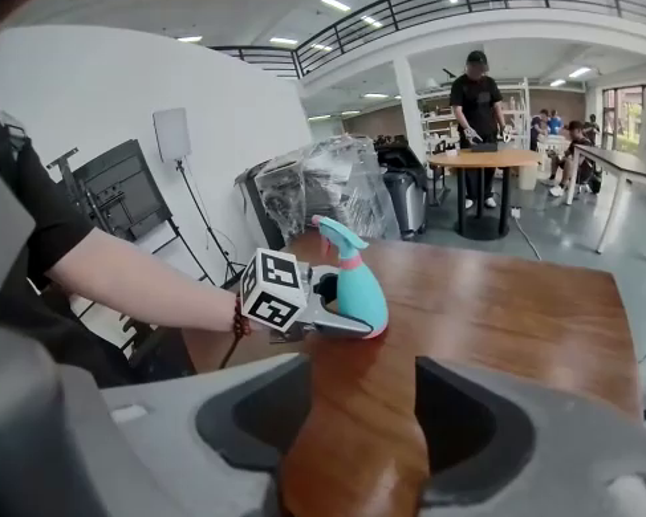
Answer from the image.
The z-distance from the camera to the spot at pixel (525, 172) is 68.0 inches.
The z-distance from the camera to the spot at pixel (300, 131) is 96.9 inches.
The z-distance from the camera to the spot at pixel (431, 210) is 84.1 inches.
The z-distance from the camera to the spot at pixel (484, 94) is 44.8 inches.
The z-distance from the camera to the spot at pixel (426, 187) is 62.9 inches.
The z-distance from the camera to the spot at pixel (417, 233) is 69.1 inches.
